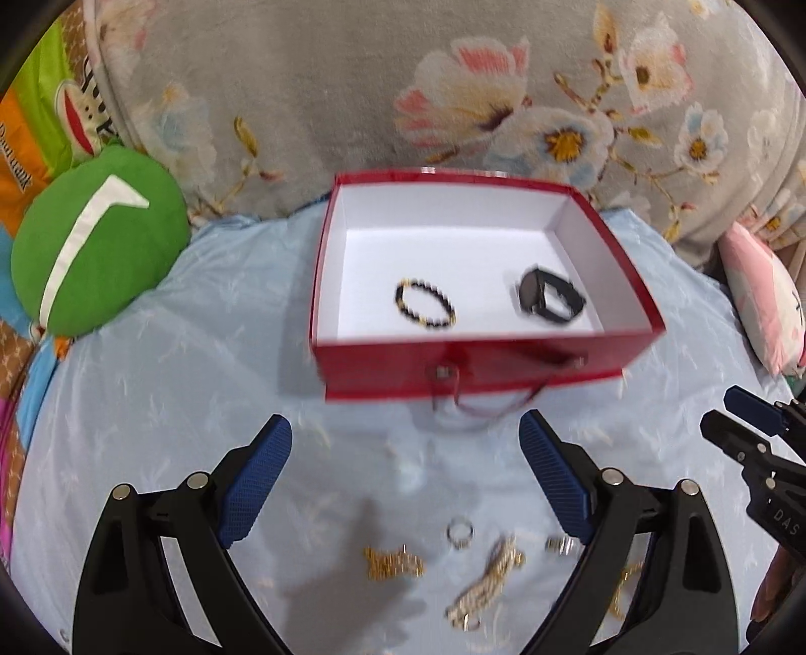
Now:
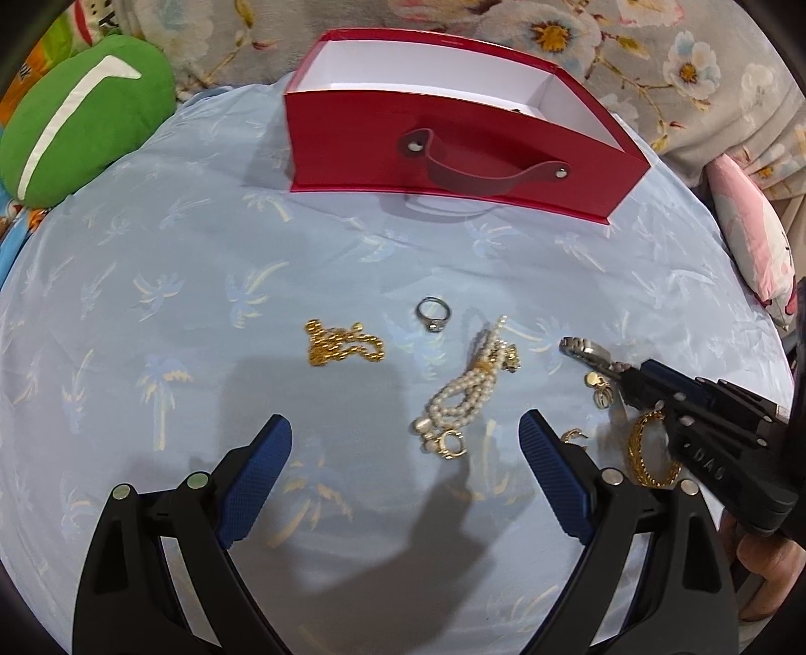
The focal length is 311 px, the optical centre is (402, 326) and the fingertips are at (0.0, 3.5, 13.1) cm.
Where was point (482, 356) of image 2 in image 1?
[497, 565]
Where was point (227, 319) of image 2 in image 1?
[296, 542]
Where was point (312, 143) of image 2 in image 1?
[343, 373]
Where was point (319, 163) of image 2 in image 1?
[350, 379]
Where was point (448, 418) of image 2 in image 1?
[470, 606]
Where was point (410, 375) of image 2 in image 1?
[443, 583]
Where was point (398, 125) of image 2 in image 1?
[426, 354]
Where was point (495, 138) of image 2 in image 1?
[516, 348]
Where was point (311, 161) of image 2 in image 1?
[342, 377]
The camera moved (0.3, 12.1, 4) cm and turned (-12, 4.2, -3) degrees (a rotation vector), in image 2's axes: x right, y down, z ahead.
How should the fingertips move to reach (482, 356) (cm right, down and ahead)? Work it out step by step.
In image 1: (497, 565)
Lens distortion: too large to triangulate
Estimated depth ≈ 16.1 cm
Right of the camera = (x - centre x) × depth / focal length = (482 - 402) × 16.1 / 311 = 4.1 cm
Down from the camera = (y - centre y) × depth / focal length = (356 - 326) × 16.1 / 311 = 1.6 cm
Offset = (right, down, depth) - fingertips = (4.1, 1.6, 16.1) - (0.0, 3.5, 13.1) = (4.1, -1.9, 3.0) cm
Between the fingers? no
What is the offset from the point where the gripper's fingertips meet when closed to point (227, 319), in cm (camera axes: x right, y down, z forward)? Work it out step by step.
In image 1: (296, 542)
Lens distortion: too large to triangulate
Estimated depth ≈ 16.3 cm
Right of the camera ≈ -10.4 cm
Down from the camera ≈ -0.5 cm
Offset = (right, down, depth) - fingertips = (-10.4, -0.5, 16.3) - (0.0, 3.5, 13.1) = (-10.4, -4.0, 3.2) cm
Between the fingers? no
